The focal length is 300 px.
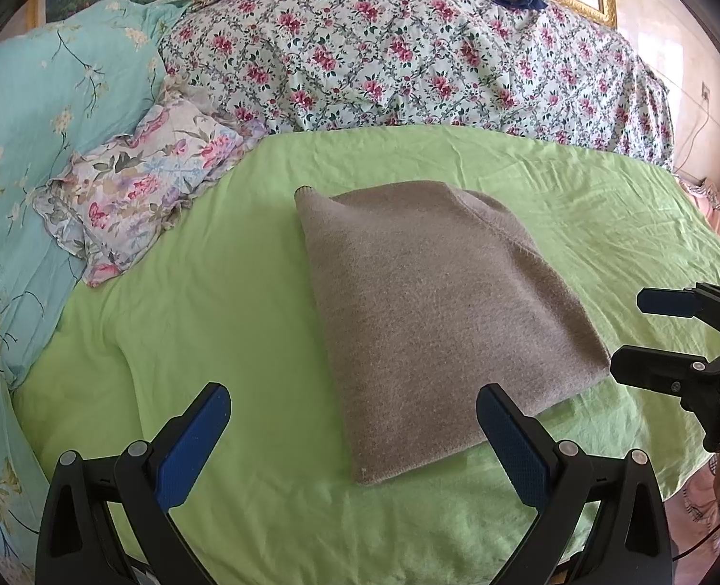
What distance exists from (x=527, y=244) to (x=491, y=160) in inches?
12.06

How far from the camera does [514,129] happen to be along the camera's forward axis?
567mm

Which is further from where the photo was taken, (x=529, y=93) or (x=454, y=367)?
(x=529, y=93)

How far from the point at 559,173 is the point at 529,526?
0.59 meters

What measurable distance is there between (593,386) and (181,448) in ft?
1.01

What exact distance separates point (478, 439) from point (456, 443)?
0.02m

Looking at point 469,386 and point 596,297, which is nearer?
point 469,386

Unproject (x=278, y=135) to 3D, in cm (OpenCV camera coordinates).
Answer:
(-17.3, -33.8, 55.8)

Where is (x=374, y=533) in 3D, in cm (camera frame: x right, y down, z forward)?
(1.1, 16.5, 15.5)

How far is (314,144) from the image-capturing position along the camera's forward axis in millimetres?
524

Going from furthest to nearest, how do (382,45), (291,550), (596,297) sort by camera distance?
(382,45) → (596,297) → (291,550)

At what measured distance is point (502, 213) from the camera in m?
0.30

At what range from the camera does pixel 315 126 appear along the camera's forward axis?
58.6 cm

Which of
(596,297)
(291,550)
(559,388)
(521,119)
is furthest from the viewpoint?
(521,119)

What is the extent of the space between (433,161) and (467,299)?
349mm

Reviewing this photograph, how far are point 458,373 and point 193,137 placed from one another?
56.8 cm

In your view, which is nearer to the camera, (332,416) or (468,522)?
(468,522)

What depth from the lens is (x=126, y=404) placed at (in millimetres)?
211

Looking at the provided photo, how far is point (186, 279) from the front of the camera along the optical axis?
33.2 cm

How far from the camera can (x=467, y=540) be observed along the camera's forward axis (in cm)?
14.4

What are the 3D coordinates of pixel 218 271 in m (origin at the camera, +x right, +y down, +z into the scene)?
(-0.175, -0.027, 0.339)

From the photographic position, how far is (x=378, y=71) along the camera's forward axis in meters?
0.47

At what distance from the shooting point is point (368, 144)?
517mm
